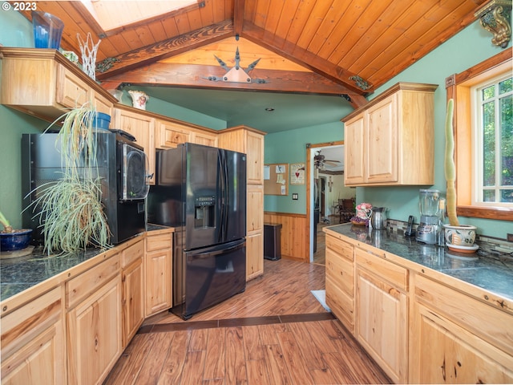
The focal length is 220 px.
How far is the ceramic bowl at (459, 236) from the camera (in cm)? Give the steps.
Endpoints: (444, 234), (475, 236)
Actual size ≈ 20.2 cm
Size in the image = √((475 - 444)² + (236 - 234)²) = 31 px
Depth = focal length × actual size / size in the image = 220 × 20.2 / 31 = 143.4 cm
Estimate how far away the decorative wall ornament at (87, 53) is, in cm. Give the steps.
Endpoints: (89, 32), (89, 77)
Actual size ≈ 36.4 cm
Size in the image = 77 - 32 = 45 px
Depth = focal length × actual size / size in the image = 220 × 36.4 / 45 = 178.0 cm
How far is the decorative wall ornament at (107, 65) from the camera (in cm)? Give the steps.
Endpoints: (96, 69), (118, 59)
Actual size ≈ 24.8 cm
Size in the image = √((118 - 96)² + (69 - 59)²) = 24 px
Depth = focal length × actual size / size in the image = 220 × 24.8 / 24 = 227.3 cm
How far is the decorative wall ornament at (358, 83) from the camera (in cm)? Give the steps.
Endpoints: (351, 76), (369, 89)
Actual size ≈ 25.3 cm
Size in the image = √((369 - 351)² + (89 - 76)²) = 22 px
Depth = focal length × actual size / size in the image = 220 × 25.3 / 22 = 253.0 cm
